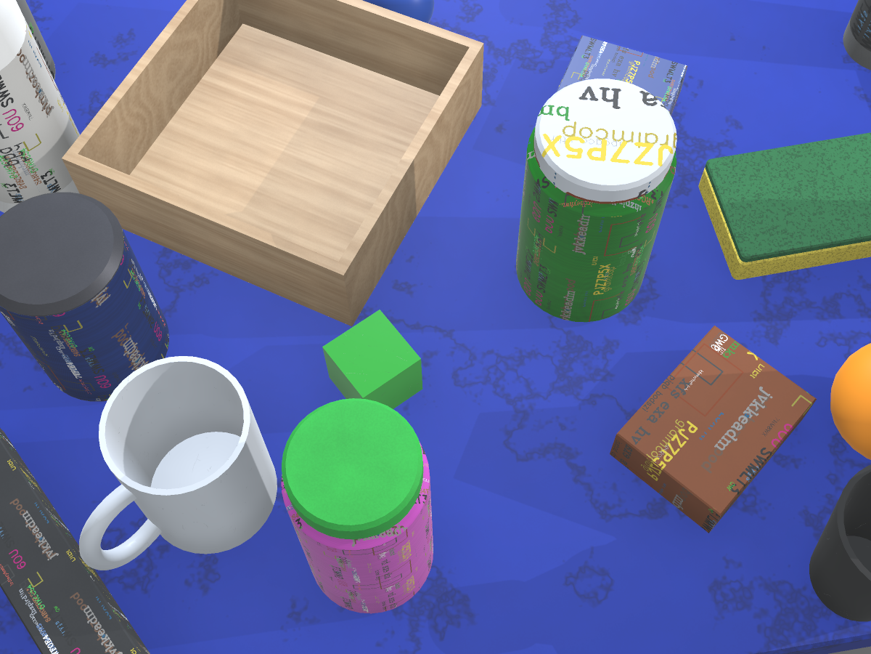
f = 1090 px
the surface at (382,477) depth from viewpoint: 46 cm.
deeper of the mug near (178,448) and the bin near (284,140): The bin.
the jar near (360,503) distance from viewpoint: 46 cm.
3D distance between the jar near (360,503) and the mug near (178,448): 19 cm.
